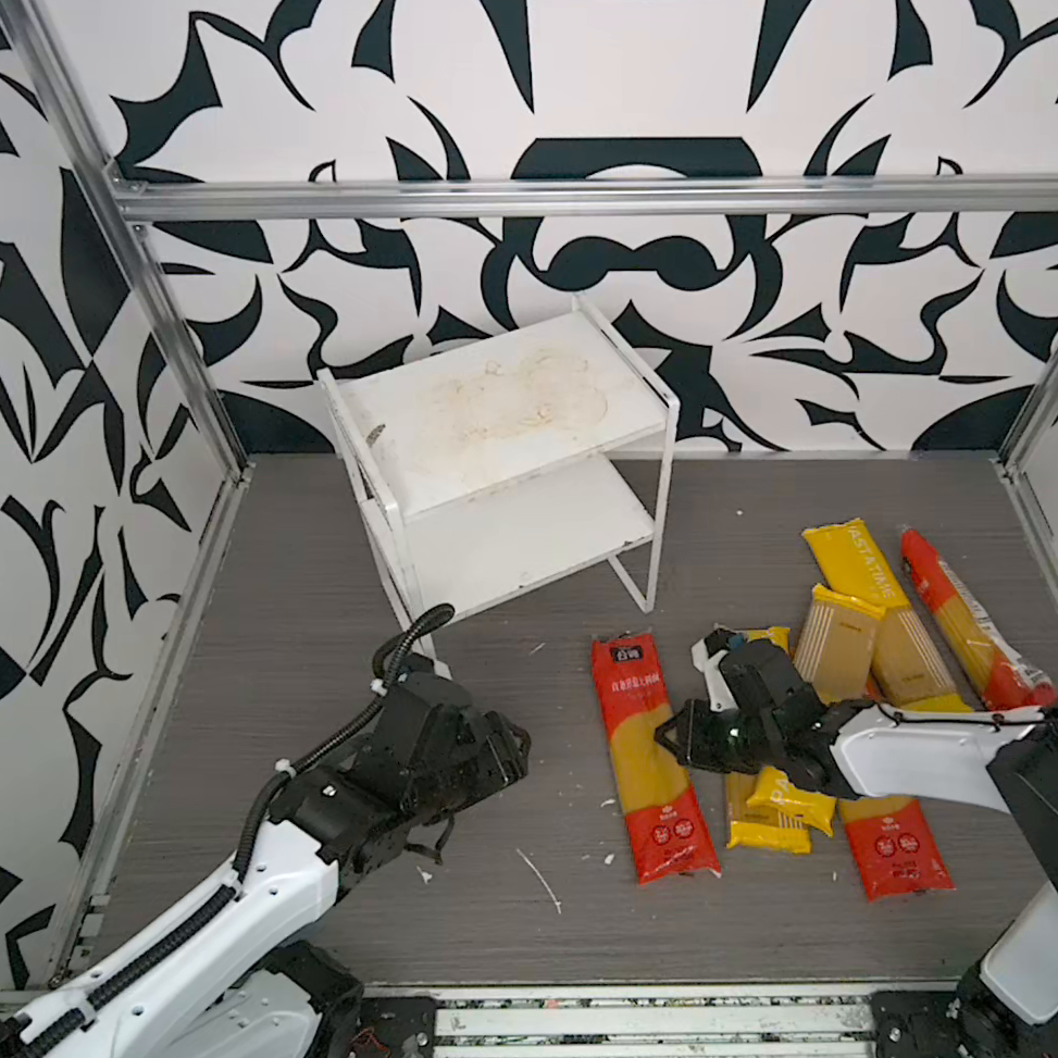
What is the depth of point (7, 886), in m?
0.798
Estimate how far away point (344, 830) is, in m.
0.566
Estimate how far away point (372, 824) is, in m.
0.577
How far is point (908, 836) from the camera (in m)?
0.855
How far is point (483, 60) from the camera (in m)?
0.857
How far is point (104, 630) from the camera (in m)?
0.968
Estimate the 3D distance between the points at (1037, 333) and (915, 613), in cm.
43.9
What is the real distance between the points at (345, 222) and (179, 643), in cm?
58.8
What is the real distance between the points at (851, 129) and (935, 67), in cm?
9.7
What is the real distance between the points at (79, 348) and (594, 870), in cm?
80.5
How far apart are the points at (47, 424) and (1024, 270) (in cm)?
115.8
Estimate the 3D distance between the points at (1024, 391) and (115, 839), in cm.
131.6
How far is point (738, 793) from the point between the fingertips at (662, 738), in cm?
10.3
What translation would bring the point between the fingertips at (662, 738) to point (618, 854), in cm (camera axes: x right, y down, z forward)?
-5.3, 10.5, -6.8
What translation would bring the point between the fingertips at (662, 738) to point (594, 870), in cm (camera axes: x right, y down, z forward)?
-7.8, 12.0, -7.2
